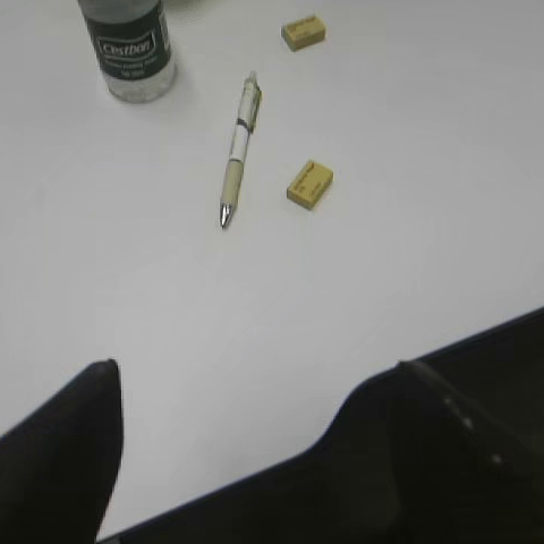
Q1. How far in front of the end effector tip, along its axis, is the bottle?
A: 17.3 cm B: 55.7 cm C: 31.0 cm D: 9.6 cm
A1. C

Q2. Gripper-to-bottle alignment offset, please.
A: right by 8.2 cm, up by 8.1 cm B: left by 8.2 cm, up by 8.1 cm C: left by 8.2 cm, down by 8.1 cm D: right by 8.2 cm, down by 8.1 cm
A2. B

Q3. In the camera on the hand, the pen at (253, 93) is how much up or down from the gripper center line?
A: down by 3.7 cm B: up by 3.7 cm
A3. B

Q4. Is the separation between the eraser at (307, 187) and the tool tip below 49 cm?
A: No B: Yes
A4. B

